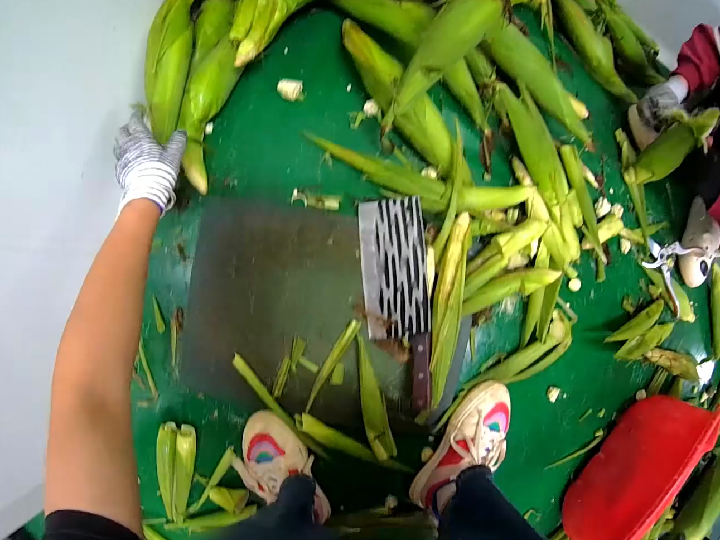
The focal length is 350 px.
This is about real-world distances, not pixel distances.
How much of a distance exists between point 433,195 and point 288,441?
1.377 feet

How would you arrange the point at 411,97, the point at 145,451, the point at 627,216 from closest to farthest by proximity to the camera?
the point at 411,97 < the point at 145,451 < the point at 627,216

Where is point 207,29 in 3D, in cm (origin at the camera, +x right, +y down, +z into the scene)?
(-24.3, -41.1, 43.6)

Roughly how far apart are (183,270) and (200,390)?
0.649 feet

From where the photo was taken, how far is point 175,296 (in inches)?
19.15

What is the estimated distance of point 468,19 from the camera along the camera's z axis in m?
0.37

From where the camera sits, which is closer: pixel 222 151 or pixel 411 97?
pixel 411 97

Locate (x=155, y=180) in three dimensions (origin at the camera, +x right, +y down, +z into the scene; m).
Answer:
(-0.223, -0.100, 0.322)

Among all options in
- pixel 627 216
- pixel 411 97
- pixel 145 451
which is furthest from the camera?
pixel 627 216

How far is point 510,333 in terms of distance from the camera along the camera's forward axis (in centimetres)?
52.9

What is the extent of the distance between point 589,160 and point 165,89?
0.77 m

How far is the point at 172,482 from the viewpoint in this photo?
1.525ft

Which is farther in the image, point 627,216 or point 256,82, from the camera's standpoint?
point 627,216

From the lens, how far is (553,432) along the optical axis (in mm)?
549

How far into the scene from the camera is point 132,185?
0.32 m

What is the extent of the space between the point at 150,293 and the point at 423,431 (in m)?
0.50

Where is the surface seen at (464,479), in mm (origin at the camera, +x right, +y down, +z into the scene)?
(133, 246, 341)

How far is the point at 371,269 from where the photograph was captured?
488 mm

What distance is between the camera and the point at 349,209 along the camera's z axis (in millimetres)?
504

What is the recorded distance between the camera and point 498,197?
0.49 m

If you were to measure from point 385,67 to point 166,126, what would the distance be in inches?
12.90

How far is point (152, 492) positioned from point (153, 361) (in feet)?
0.96
